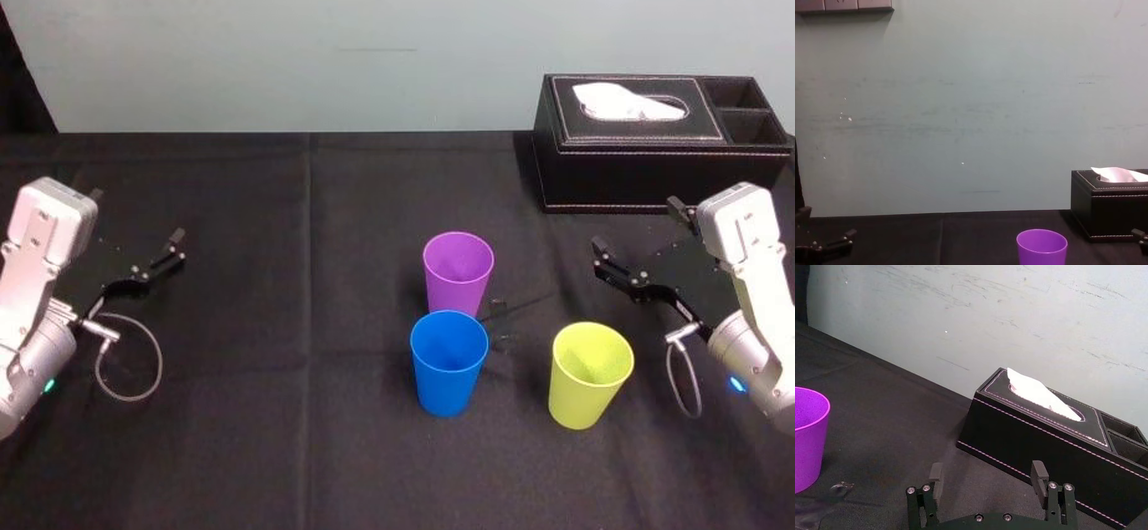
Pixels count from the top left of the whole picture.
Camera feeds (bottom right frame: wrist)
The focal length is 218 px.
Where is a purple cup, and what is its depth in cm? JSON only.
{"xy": [805, 436], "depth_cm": 16.4}
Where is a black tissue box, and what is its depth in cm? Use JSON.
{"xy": [1043, 448], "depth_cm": 26.5}
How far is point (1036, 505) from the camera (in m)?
0.268
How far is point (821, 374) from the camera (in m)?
0.362
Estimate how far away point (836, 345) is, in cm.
46.8
